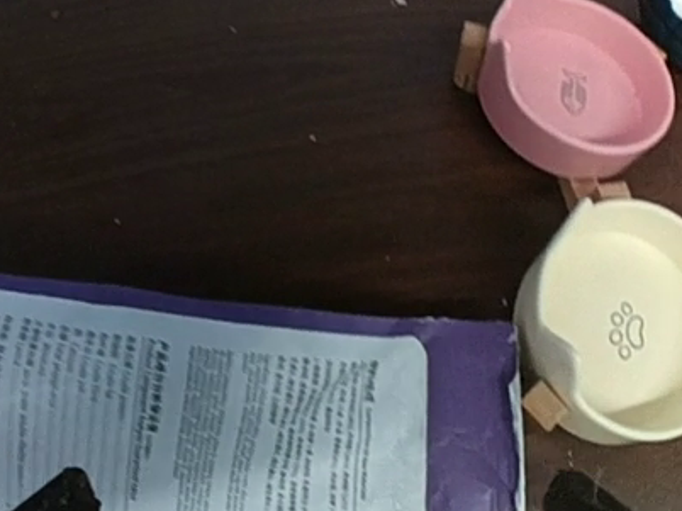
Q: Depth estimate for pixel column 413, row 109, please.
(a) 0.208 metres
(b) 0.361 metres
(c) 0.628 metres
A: b
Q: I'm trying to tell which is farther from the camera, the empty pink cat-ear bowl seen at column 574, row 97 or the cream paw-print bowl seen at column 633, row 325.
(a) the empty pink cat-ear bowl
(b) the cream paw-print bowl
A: a
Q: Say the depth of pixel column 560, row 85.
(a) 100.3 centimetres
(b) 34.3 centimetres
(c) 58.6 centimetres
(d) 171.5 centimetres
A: b
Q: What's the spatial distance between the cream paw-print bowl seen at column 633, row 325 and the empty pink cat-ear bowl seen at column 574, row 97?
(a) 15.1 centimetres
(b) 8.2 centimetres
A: a
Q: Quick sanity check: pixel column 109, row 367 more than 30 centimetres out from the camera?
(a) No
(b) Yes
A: a
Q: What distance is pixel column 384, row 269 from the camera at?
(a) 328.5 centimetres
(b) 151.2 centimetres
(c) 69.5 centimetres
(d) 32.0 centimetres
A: d
